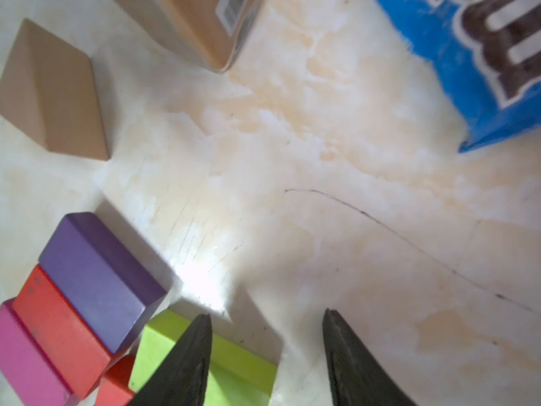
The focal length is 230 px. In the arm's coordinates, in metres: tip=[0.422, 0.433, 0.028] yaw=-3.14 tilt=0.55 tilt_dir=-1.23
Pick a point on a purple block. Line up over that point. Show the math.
Purple block: at (97, 277)
Where the gripper would land: (274, 308)
Gap right in the image ≈ -0.085 m
Gap up in the image ≈ 0.012 m
Image right, in the arm's axes = (cos(yaw), sin(yaw)) = (cos(-3.14), sin(-3.14)) = (-1.000, -0.002)
Image up, in the arm's axes = (-sin(yaw), cos(yaw)) = (0.002, -1.000)
Move = gap right * image right + gap up * image up = -0.085 * (-1.000, -0.002) + 0.012 * (0.002, -1.000) = (0.085, -0.012) m
Target = tip + move = (0.422, 0.433) + (0.085, -0.012) = (0.507, 0.421) m
Distance to move = sqrt(0.085^2 + (-0.012)^2) = 0.086 m
Lined up before the move (within 0.02 m)? 0.086 >= 0.02, so no
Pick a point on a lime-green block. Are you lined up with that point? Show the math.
Lime-green block: at (241, 365)
Where the gripper would land: (274, 308)
Gap right in the image ≈ -0.013 m
Gap up in the image ≈ -0.021 m
Image right, in the arm's axes = (cos(yaw), sin(yaw)) = (cos(-3.14), sin(-3.14)) = (-1.000, -0.002)
Image up, in the arm's axes = (-sin(yaw), cos(yaw)) = (0.002, -1.000)
Move = gap right * image right + gap up * image up = -0.013 * (-1.000, -0.002) + (-0.021) * (0.002, -1.000) = (0.013, 0.021) m
Target = tip + move = (0.422, 0.433) + (0.013, 0.021) = (0.435, 0.454) m
Distance to move = sqrt(0.013^2 + 0.021^2) = 0.025 m
Lined up (within 0.02 m)? 0.025 >= 0.02, so no
